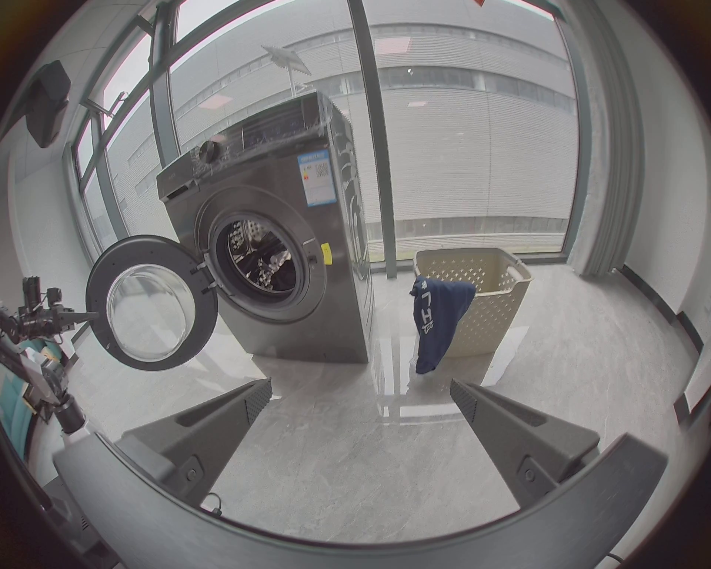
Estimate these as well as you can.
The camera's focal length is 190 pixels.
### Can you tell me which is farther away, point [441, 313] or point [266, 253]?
point [266, 253]

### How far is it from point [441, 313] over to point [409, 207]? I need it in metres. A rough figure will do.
0.83 m

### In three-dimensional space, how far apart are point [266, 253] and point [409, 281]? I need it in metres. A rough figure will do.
0.83 m

